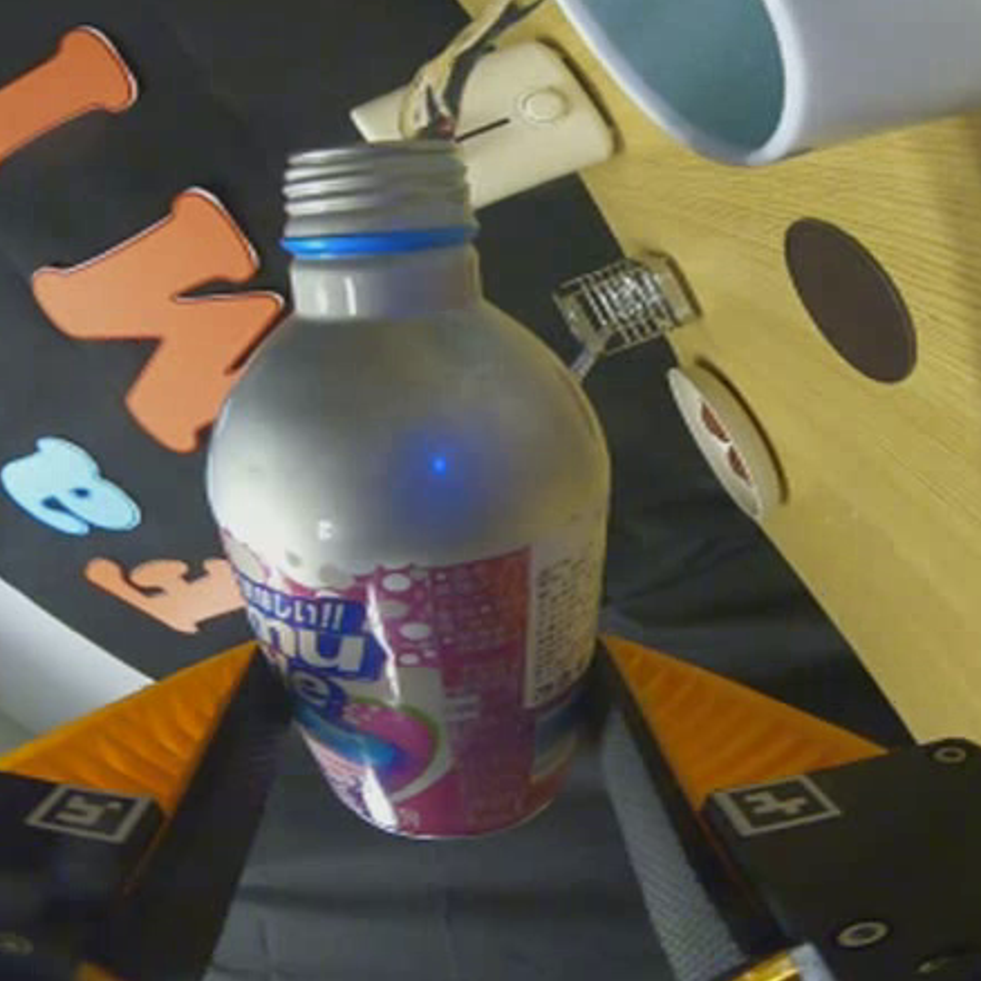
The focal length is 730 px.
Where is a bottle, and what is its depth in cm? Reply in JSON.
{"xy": [406, 466], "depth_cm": 9.7}
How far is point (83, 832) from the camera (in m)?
0.067
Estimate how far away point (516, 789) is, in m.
0.125
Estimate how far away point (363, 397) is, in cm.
10.0
